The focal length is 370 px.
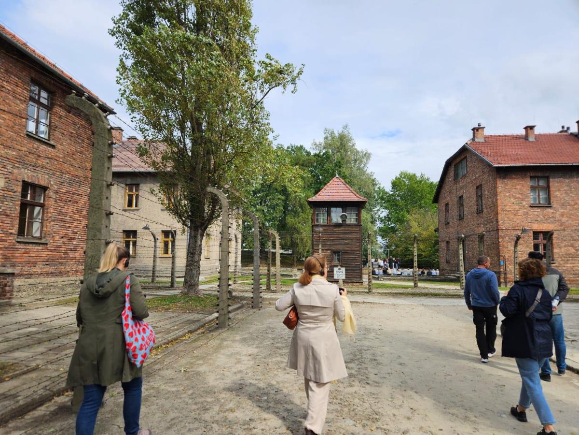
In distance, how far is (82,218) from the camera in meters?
15.1

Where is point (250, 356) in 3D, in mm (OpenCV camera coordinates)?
(-678, 2391, 6348)

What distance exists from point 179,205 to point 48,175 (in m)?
4.67

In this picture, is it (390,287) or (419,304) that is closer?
(419,304)

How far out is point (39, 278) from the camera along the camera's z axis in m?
12.8

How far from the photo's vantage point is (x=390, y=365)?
598 cm

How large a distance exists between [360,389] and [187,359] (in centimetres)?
291

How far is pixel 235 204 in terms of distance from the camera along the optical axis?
14.6m

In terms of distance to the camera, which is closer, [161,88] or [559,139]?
[161,88]

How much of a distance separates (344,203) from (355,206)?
2.89 ft

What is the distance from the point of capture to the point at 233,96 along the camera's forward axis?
42.9ft

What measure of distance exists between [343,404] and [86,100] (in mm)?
4816

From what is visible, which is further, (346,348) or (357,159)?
(357,159)

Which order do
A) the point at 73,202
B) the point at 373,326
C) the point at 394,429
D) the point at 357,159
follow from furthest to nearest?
the point at 357,159, the point at 73,202, the point at 373,326, the point at 394,429

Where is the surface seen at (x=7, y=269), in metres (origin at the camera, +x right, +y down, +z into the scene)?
(-8.52, 1.57, 11.14)

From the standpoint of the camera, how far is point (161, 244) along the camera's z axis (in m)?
26.8

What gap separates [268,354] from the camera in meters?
6.54

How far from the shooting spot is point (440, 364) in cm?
614

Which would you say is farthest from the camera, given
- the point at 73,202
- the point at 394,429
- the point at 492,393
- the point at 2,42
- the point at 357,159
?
the point at 357,159

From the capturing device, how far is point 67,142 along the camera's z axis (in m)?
14.2

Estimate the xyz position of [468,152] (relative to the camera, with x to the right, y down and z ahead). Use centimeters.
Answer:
(1325, -483, 2722)

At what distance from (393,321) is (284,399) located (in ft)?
22.5

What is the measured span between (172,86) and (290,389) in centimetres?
1195
